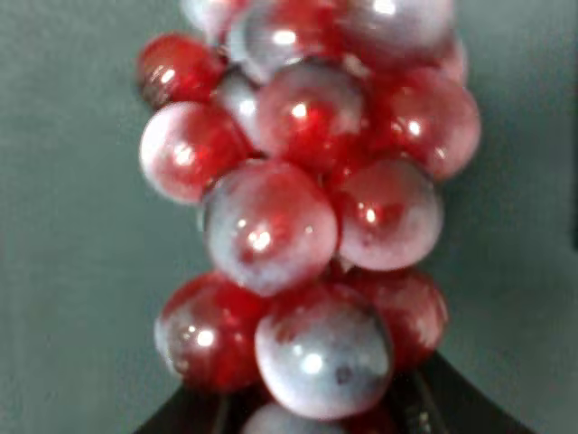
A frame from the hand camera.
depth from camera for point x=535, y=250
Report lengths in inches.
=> The camera is 10.2 inches from point x=535, y=250.
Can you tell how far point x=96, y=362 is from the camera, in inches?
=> Point x=96, y=362 sits about 10.1 inches away.
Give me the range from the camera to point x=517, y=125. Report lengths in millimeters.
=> Approximately 232 millimeters.
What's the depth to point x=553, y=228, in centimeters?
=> Roughly 25.5 centimeters from the viewpoint.
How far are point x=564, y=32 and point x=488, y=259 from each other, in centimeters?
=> Just about 10.2 centimeters.
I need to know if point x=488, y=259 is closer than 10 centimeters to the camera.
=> No.
